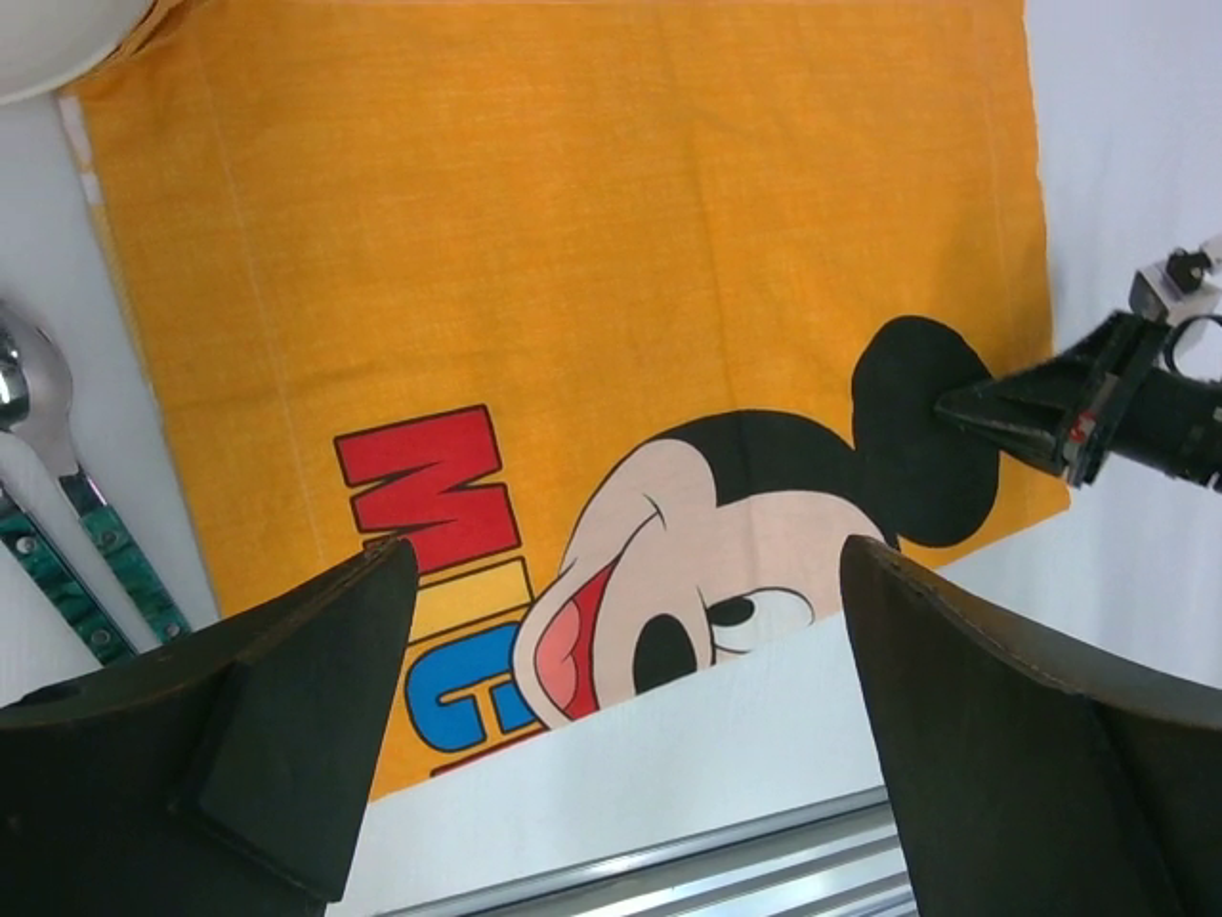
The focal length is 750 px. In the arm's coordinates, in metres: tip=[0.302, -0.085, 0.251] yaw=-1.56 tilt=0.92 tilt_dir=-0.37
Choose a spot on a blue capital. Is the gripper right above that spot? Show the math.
Blue capital: pixel (461, 713)
Where the gripper would land: (418, 484)
Gap right in the picture ≈ 0.021 m
Gap up in the picture ≈ -0.117 m
Picture right, in the arm's axes = (cos(yaw), sin(yaw)) = (cos(-1.56), sin(-1.56)) = (0.011, -1.000)
Picture up, in the arm's axes = (-sin(yaw), cos(yaw)) = (1.000, 0.011)
Move = gap right × picture right + gap up × picture up = 0.021 × (0.011, -1.000) + (-0.117) × (1.000, 0.011) = (-0.117, -0.022) m
New position = tip + move = (0.302, -0.085) + (-0.117, -0.022) = (0.185, -0.107) m
Length of the move = √((-0.117)² + (-0.022)²) = 0.119 m
Lined up (within 0.02 m)? 0.119 ≥ 0.02, so no
